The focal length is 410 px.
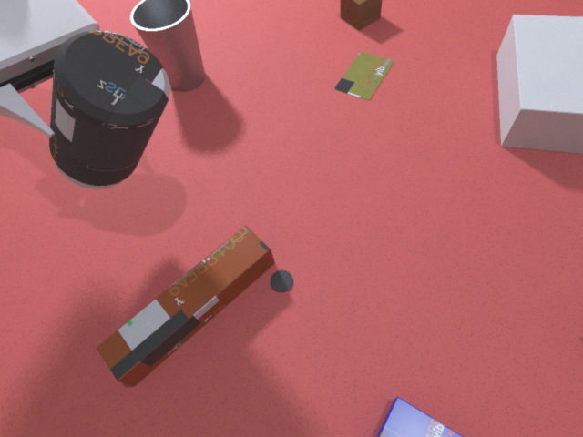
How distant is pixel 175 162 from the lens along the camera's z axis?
0.539 metres

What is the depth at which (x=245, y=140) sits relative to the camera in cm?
54.6

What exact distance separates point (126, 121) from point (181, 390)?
256mm

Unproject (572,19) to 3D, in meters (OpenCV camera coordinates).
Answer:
(0.348, -0.247, 0.509)

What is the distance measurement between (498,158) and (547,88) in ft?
0.293

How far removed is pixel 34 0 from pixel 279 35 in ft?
1.240

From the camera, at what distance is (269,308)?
42.9 cm

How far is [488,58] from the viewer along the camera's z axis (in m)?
0.578

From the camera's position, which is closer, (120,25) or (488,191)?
(488,191)

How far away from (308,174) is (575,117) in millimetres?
297

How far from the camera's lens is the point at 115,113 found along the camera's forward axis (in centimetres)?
29.8

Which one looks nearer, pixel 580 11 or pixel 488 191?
pixel 488 191

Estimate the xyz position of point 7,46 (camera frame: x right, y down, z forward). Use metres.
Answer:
(-0.221, -0.134, 0.320)

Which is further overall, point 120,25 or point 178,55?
point 120,25

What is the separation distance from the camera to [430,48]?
1.966 feet

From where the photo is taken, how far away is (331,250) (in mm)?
455

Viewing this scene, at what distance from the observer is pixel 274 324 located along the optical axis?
42.0 cm
